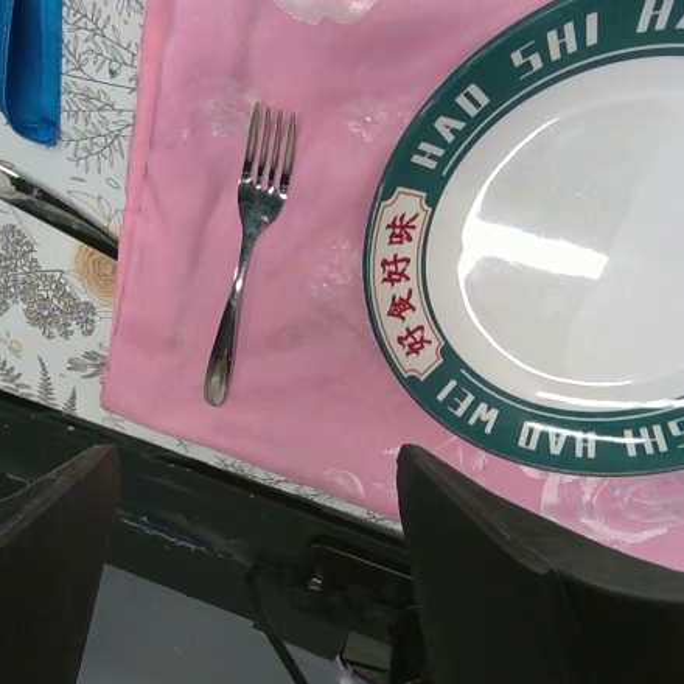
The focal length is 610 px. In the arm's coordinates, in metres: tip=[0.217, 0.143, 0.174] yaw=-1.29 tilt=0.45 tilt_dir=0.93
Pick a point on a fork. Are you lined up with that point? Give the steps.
Fork: pixel (263, 190)
Spot straight below the gripper: (355, 257)
Error right in the image ≈ -0.044 m
Error up in the image ≈ 0.027 m
Image right, in the arm's axes = (cos(yaw), sin(yaw)) = (cos(-1.29), sin(-1.29)) = (0.277, -0.961)
Image up, in the arm's axes = (-sin(yaw), cos(yaw)) = (0.961, 0.277)
Move = error right × image right + error up × image up = -0.044 × (0.277, -0.961) + 0.027 × (0.961, 0.277) = (0.014, 0.050) m
Goal = tip + move = (0.217, 0.143) + (0.014, 0.050) = (0.231, 0.193) m
Length of the move = √(0.014² + 0.050²) = 0.052 m
Lined up (within 0.02 m)? 0.052 ≥ 0.02, so no
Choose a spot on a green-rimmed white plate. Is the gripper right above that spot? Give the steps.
Green-rimmed white plate: pixel (563, 237)
Spot straight below the gripper: (355, 257)
Error right in the image ≈ 0.085 m
Error up in the image ≈ 0.017 m
Image right, in the arm's axes = (cos(yaw), sin(yaw)) = (cos(-1.29), sin(-1.29)) = (0.277, -0.961)
Image up, in the arm's axes = (-sin(yaw), cos(yaw)) = (0.961, 0.277)
Move = error right × image right + error up × image up = 0.085 × (0.277, -0.961) + 0.017 × (0.961, 0.277) = (0.040, -0.077) m
Goal = tip + move = (0.217, 0.143) + (0.040, -0.077) = (0.257, 0.066) m
Length of the move = √(0.040² + (-0.077)²) = 0.087 m
Lined up (within 0.02 m)? 0.087 ≥ 0.02, so no
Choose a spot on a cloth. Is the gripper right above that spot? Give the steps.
Cloth: pixel (317, 412)
Spot straight below the gripper: (355, 257)
Error right in the image ≈ -0.014 m
Error up in the image ≈ -0.089 m
Image right, in the arm's axes = (cos(yaw), sin(yaw)) = (cos(-1.29), sin(-1.29)) = (0.277, -0.961)
Image up, in the arm's axes = (-sin(yaw), cos(yaw)) = (0.961, 0.277)
Move = error right × image right + error up × image up = -0.014 × (0.277, -0.961) + (-0.089) × (0.961, 0.277) = (-0.089, -0.011) m
Goal = tip + move = (0.217, 0.143) + (-0.089, -0.011) = (0.128, 0.132) m
Length of the move = √((-0.089)² + (-0.011)²) = 0.090 m
Lined up (within 0.02 m)? 0.090 ≥ 0.02, so no
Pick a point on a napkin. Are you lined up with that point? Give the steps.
Napkin: pixel (6, 38)
Spot straight below the gripper: (355, 257)
Error right in the image ≈ -0.162 m
Error up in the image ≈ 0.089 m
Image right, in the arm's axes = (cos(yaw), sin(yaw)) = (cos(-1.29), sin(-1.29)) = (0.277, -0.961)
Image up, in the arm's axes = (-sin(yaw), cos(yaw)) = (0.961, 0.277)
Move = error right × image right + error up × image up = -0.162 × (0.277, -0.961) + 0.089 × (0.961, 0.277) = (0.041, 0.180) m
Goal = tip + move = (0.217, 0.143) + (0.041, 0.180) = (0.258, 0.323) m
Length of the move = √(0.041² + 0.180²) = 0.185 m
Lined up (within 0.02 m)? 0.185 ≥ 0.02, so no
